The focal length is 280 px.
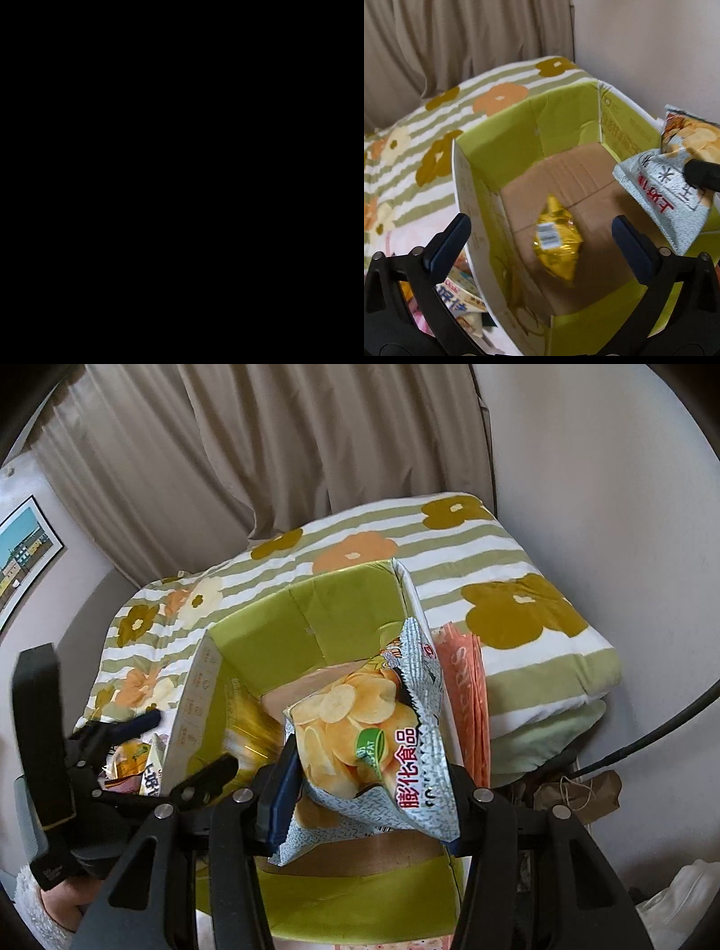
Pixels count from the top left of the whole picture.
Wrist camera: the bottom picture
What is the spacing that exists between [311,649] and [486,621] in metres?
0.336

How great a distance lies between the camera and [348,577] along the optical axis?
28.7 cm

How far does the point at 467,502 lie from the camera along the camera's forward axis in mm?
836

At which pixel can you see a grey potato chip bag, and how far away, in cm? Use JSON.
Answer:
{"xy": [360, 729], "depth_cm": 9.9}

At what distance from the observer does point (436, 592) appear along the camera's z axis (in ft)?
2.056

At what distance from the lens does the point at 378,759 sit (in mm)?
91

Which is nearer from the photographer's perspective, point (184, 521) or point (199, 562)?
point (184, 521)

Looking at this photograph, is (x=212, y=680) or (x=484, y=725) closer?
(x=484, y=725)

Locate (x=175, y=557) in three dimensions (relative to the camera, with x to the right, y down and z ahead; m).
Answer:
(-1.163, -0.713, 1.330)

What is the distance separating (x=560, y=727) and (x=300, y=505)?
4.403 ft

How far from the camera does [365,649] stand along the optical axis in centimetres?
34.3

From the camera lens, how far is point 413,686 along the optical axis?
0.112 m

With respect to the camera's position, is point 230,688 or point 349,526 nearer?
point 230,688

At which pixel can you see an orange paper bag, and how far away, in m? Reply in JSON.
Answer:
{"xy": [463, 688], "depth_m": 0.257}

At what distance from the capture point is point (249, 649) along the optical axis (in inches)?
12.77

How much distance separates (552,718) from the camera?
15.60 inches

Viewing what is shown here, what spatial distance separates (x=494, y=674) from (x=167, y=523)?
5.645 feet

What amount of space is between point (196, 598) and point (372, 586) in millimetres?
1084

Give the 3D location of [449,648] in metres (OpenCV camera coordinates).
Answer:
(0.103, -0.027, 0.310)
